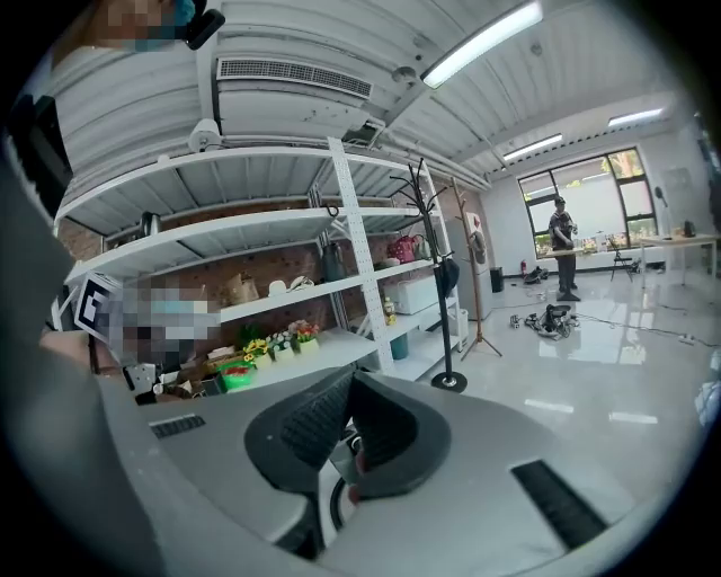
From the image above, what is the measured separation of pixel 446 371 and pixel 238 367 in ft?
4.855

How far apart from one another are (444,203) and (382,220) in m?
2.101

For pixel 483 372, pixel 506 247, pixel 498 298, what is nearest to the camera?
pixel 483 372

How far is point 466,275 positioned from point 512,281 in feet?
8.740

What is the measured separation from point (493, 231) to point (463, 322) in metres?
3.740

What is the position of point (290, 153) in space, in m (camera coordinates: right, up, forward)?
(-0.393, 0.765, 0.787)

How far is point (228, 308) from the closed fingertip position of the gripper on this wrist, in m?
0.795

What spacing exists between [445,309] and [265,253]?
1478 mm

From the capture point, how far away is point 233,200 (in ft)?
3.573

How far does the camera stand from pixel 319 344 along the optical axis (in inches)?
46.59

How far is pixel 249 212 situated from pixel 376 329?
1.375 m

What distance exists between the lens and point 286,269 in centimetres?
139.0

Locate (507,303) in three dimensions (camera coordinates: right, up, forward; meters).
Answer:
(2.475, -0.276, 2.291)

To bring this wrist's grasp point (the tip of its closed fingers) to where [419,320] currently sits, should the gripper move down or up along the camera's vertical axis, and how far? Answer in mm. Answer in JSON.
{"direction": "down", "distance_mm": 203}

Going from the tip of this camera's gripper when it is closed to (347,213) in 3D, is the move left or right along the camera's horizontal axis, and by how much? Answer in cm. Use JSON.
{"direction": "left", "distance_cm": 6.0}

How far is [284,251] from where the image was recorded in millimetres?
1377

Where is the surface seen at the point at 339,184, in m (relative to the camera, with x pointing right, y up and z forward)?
(-0.116, 0.626, 0.937)

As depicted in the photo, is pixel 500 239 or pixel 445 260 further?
pixel 500 239

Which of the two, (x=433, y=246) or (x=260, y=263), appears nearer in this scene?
(x=433, y=246)

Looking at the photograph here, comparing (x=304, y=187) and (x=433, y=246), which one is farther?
(x=304, y=187)

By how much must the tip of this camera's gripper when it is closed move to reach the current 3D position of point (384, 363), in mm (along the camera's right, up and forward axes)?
(177, -449, 947)

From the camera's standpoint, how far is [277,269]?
1.350 metres

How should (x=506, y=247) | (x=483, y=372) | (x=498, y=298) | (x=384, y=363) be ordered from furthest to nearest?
(x=506, y=247), (x=498, y=298), (x=483, y=372), (x=384, y=363)

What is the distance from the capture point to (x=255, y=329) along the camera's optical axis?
3.328ft

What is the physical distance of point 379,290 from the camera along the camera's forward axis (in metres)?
1.864

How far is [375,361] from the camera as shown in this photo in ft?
4.483

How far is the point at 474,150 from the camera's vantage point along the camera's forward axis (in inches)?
86.20
